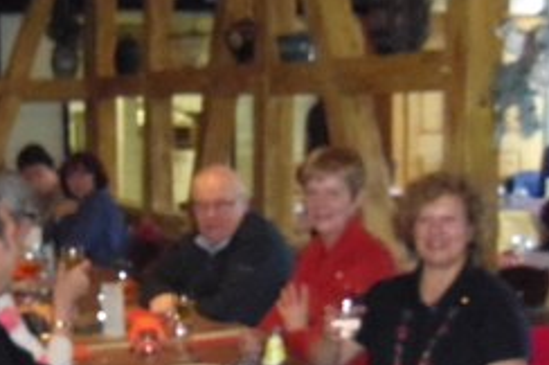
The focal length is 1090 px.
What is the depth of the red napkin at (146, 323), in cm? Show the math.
Opposite edges: (126, 326), (166, 326)
Actual size ≈ 12.8 cm
Apparent size = 166 − 126 = 40 px
Depth = focal length × actual size ÷ apparent size = 1090 × 12.8 ÷ 40 = 348.8 cm
